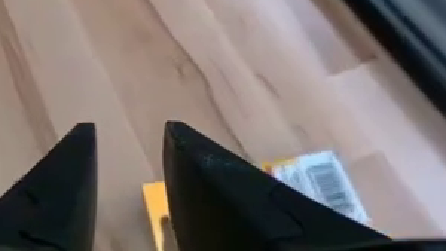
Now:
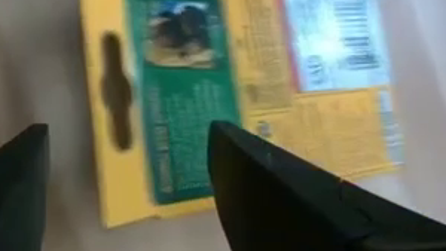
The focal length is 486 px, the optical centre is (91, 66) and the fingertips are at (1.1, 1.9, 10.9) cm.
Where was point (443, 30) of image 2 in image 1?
[419, 171]
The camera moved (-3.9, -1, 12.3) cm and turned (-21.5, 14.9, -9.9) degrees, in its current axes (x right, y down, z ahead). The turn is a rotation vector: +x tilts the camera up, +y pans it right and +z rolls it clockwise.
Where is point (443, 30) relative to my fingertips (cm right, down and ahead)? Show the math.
Match in image 1: (419, 171)
Lens distortion: small
Corrected for the turn = (419, 171) rotated by (21.5, -14.9, 9.9) degrees = (249, 22)
Shift in x = 249 - 443 = -194 px
Pixels from centre = 249 - 91 = 158 px
Depth = (focal length · move right - pixels from centre · move ahead) / shift = (486 · (-3.9) - 158 · 12.3) / (-194) = (-1895.4 - 1943.4) / (-194) = -3838.8 / (-194) = 19.8 cm
Right of the camera ≈ 14.6 cm
Down from the camera ≈ -1.5 cm
From the fingertips = (right, down, depth) - fingertips = (14.6, -1.5, 19.8) - (1.1, 1.9, 10.9) = (13.5, -3.4, 8.9) cm
Between the fingers? no
